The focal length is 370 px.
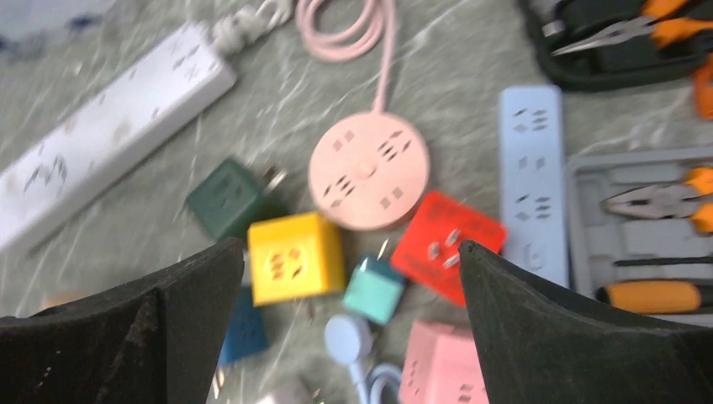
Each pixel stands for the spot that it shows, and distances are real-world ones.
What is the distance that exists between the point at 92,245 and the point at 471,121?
0.40 meters

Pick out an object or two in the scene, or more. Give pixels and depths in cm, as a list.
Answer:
- yellow cube (295, 257): 26.6 cm

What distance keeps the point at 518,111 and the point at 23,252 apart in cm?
50.9

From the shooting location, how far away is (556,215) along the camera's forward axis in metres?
0.27

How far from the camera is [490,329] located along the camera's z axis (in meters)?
0.11

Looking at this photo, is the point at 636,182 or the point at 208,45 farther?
the point at 208,45

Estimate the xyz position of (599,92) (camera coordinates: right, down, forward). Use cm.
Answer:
(19.9, -9.1, 30.4)

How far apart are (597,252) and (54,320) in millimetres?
307

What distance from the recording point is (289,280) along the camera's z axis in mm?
263

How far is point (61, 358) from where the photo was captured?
60 mm

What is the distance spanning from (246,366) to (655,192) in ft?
1.15

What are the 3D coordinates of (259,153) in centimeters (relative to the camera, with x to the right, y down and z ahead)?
(-10.2, -4.6, 35.9)

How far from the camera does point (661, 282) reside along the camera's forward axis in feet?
0.82

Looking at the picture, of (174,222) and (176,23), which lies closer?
(174,222)

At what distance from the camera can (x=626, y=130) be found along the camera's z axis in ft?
0.96

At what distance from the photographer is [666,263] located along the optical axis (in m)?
0.25

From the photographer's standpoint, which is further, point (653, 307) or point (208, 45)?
point (208, 45)

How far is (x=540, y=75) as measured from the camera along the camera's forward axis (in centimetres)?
31.8
